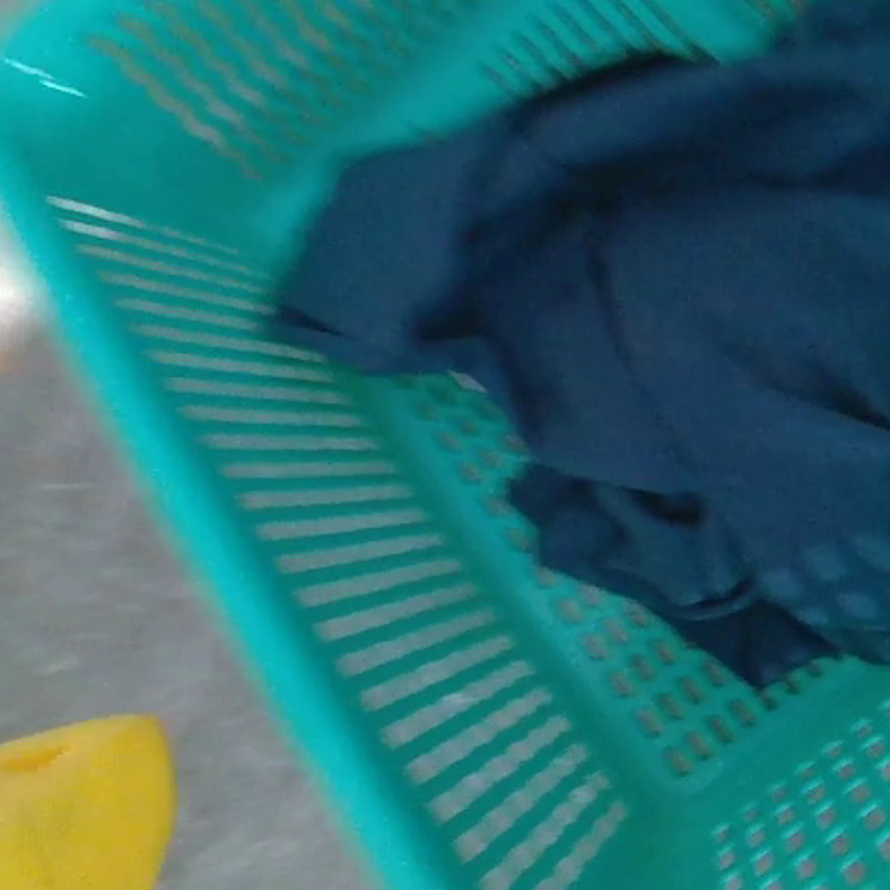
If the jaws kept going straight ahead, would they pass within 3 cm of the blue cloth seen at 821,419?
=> no
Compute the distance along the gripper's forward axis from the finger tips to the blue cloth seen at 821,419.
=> 0.105 m
